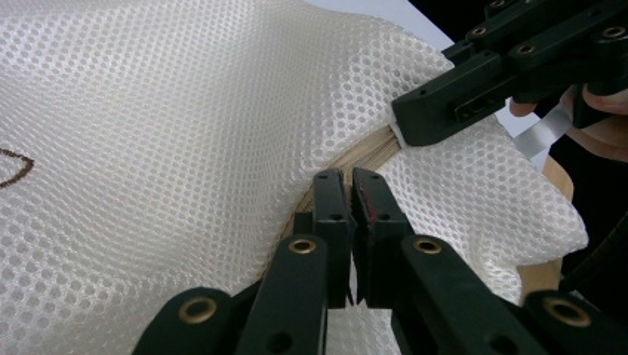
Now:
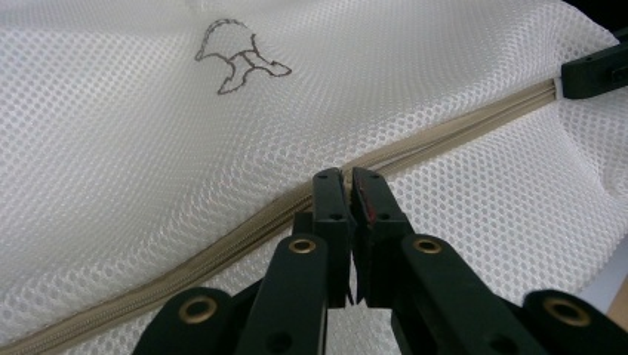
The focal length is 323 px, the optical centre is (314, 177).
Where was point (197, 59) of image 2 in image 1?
out of view
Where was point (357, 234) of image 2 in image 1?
on the gripper
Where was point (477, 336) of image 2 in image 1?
on the gripper
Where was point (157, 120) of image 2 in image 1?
out of view
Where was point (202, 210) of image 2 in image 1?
out of view
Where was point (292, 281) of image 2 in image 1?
on the gripper
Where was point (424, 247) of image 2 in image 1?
on the gripper
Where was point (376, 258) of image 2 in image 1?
on the gripper
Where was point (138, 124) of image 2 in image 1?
out of view
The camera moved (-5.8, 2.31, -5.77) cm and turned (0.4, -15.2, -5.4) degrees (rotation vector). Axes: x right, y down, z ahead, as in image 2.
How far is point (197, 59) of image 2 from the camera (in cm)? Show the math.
Same point in image 1: out of view, so can't triangulate
Depth ≈ 20.7 cm
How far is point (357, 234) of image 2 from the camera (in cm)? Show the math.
Same point in image 1: it moves with the camera, so can't triangulate
Depth ≈ 8.5 cm
